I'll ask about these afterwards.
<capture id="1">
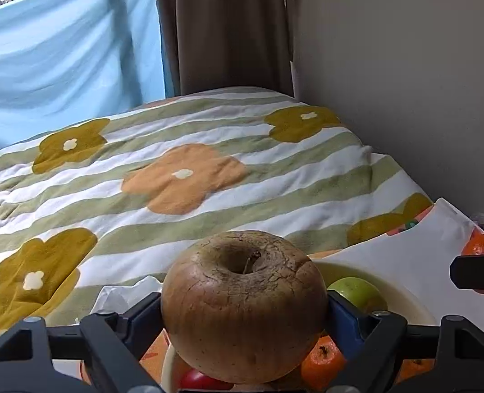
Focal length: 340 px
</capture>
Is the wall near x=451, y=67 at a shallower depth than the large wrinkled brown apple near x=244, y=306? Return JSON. {"result": false}
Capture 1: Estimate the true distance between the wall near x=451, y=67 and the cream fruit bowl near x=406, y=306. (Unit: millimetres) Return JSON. {"result_mm": 714}
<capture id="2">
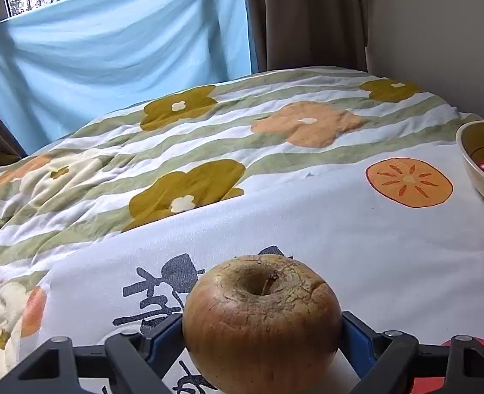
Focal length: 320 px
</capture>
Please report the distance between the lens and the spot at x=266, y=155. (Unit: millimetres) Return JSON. {"result_mm": 703}
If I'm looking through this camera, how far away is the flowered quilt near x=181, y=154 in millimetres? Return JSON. {"result_mm": 796}
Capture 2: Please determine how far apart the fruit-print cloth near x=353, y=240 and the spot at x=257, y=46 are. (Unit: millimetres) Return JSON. {"result_mm": 1386}
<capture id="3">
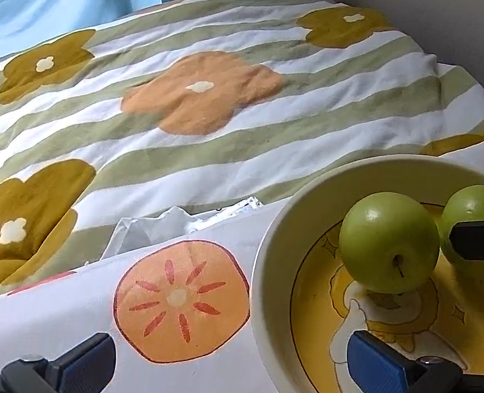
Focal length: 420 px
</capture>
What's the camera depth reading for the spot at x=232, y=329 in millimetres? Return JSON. {"result_mm": 229}
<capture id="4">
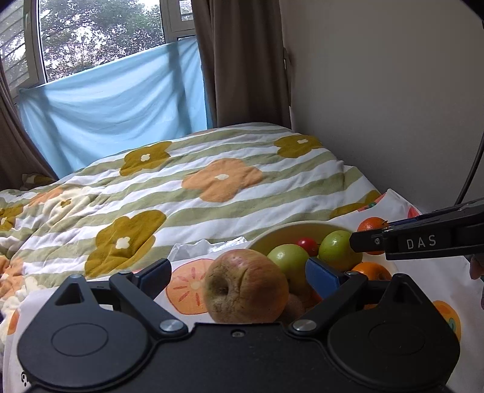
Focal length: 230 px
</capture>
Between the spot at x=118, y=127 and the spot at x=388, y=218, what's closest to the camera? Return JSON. {"result": "spot at x=388, y=218"}
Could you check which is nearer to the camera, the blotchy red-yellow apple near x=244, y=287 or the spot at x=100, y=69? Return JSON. {"result": "blotchy red-yellow apple near x=244, y=287"}
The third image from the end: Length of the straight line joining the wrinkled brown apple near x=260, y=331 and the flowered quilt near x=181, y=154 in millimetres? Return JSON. {"result_mm": 723}
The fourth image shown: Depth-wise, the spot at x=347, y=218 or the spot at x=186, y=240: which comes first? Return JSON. {"result": "spot at x=347, y=218"}
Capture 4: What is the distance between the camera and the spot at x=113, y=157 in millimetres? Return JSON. {"result_mm": 1077}
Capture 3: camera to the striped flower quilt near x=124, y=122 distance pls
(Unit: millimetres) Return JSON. {"result_mm": 718}
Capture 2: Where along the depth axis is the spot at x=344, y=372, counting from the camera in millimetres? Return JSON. {"result_mm": 146}
